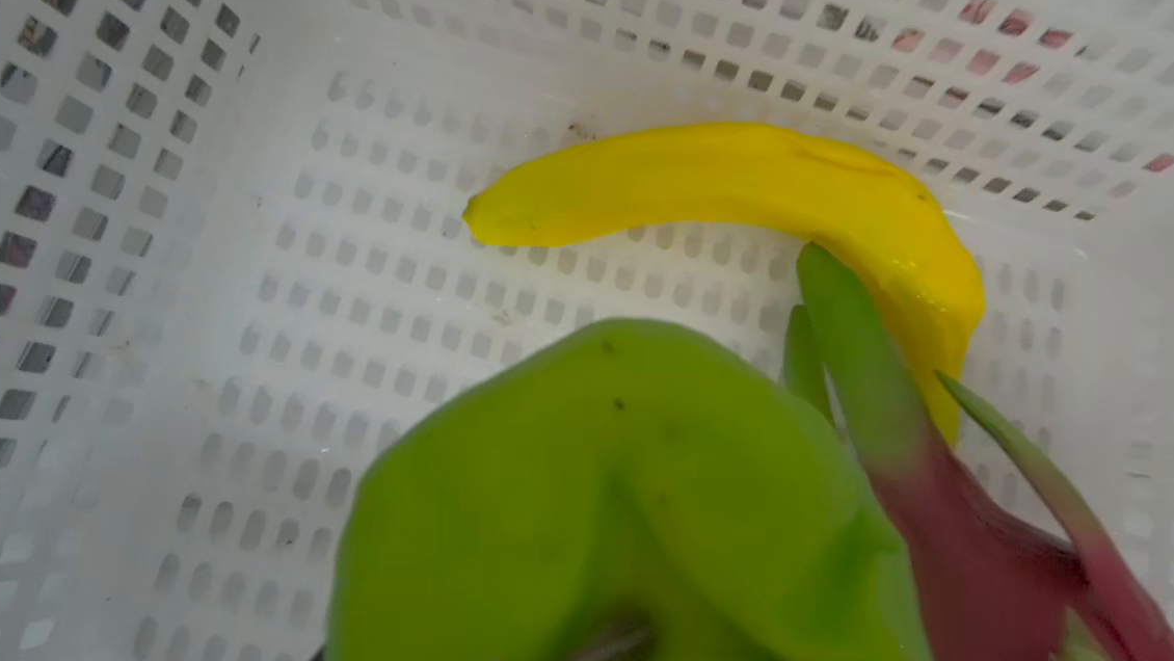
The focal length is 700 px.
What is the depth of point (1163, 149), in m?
0.188
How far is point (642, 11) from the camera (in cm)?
19.1
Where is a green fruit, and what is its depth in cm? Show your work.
Position in the image: (639, 619)
Endpoints: (332, 606), (917, 606)
Apparent span = 917 − 332 = 585 px
True span ≈ 5.6 cm
Distance = focal length × true span ÷ apparent span = 700 × 5.6 ÷ 585 = 6.7 cm
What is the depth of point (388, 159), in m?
0.220
